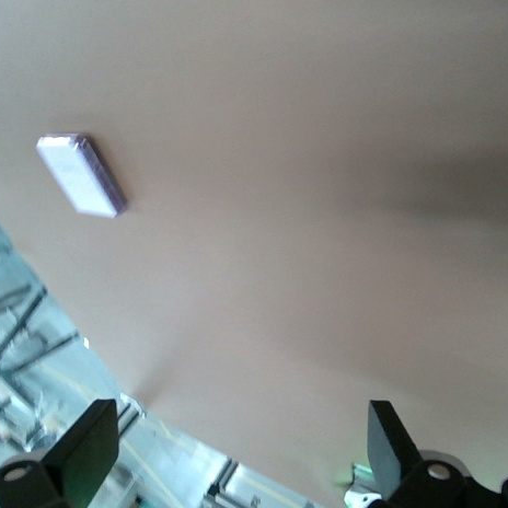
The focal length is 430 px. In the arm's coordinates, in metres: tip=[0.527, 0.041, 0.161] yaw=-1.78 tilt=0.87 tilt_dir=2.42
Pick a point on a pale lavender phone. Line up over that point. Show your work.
Pale lavender phone: pixel (79, 174)
Going straight down, the gripper lands at: (390, 171)
Gap right in the image ~ -0.294 m
Gap up in the image ~ -0.091 m
Image right, in the arm's axes = (cos(yaw), sin(yaw)) = (cos(-1.78), sin(-1.78)) = (-0.208, -0.978)
Image up, in the arm's axes = (-sin(yaw), cos(yaw)) = (0.978, -0.208)
Move = gap right * image right + gap up * image up = -0.294 * (-0.208, -0.978) + (-0.091) * (0.978, -0.208) = (-0.028, 0.306) m
Goal = tip + move = (0.527, 0.041) + (-0.028, 0.306) = (0.499, 0.347) m
Length of the move = sqrt((-0.028)**2 + 0.306**2) = 0.307 m
Lined up before moving (within 0.02 m)? 0.307 >= 0.02, so no
